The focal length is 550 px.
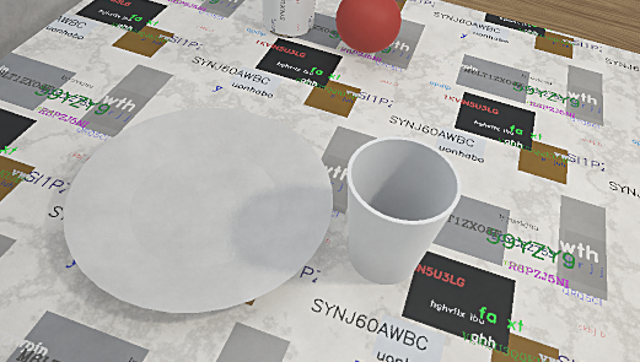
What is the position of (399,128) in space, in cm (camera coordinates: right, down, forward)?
(8.7, -5.8, 58.8)

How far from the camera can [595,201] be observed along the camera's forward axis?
1.766ft

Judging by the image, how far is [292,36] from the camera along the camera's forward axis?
0.676 meters

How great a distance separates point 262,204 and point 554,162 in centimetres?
31.3

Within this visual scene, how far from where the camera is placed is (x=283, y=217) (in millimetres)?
492

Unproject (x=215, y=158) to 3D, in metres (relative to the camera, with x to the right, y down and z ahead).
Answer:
(-0.100, -0.022, 0.534)

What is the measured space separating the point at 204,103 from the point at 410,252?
0.968 feet

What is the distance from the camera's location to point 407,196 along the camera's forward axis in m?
0.466

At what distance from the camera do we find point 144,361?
409mm

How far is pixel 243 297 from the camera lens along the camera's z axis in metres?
0.425

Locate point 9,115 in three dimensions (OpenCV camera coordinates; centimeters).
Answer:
(-30.6, -6.5, 55.8)

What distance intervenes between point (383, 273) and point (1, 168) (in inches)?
14.03

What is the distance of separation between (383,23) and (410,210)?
0.842 feet

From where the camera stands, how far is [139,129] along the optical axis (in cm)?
53.4

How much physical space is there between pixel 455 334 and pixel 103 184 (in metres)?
0.324

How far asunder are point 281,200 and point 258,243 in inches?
1.97

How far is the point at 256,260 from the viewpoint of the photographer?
1.503 feet

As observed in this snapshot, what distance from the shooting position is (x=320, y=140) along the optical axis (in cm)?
56.7
